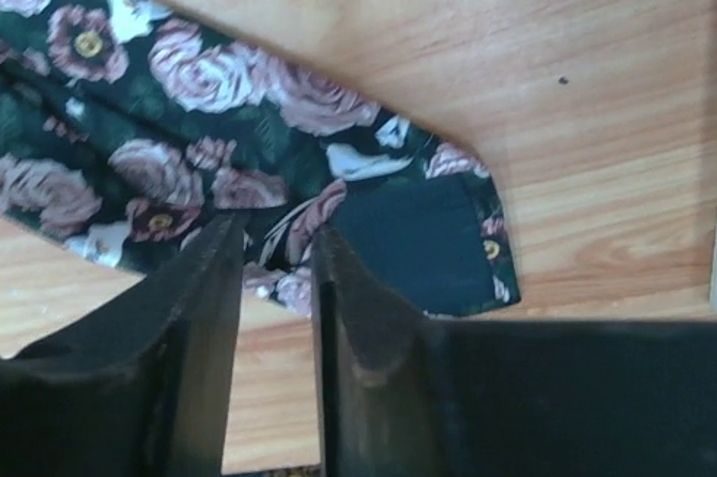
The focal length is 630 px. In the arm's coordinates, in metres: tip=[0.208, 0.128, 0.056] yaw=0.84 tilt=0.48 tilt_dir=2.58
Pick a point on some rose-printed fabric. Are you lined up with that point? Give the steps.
Rose-printed fabric: pixel (117, 124)
Where the gripper would land: (291, 163)
Offset right in the picture ≈ -0.051 m
Offset up in the picture ≈ 0.011 m
Picture right, in the arm's axes = (cos(yaw), sin(yaw)) = (cos(0.84), sin(0.84)) = (0.667, 0.745)
Picture up, in the arm's axes = (-sin(yaw), cos(yaw)) = (-0.745, 0.667)
Move = offset right × picture right + offset up × picture up = -0.051 × (0.667, 0.745) + 0.011 × (-0.745, 0.667) = (-0.042, -0.031) m
New position = tip + move = (0.208, 0.128) + (-0.042, -0.031) = (0.166, 0.097) m
Length of the move = √((-0.042)² + (-0.031)²) = 0.052 m
Lined up (within 0.02 m)? 0.052 ≥ 0.02, so no
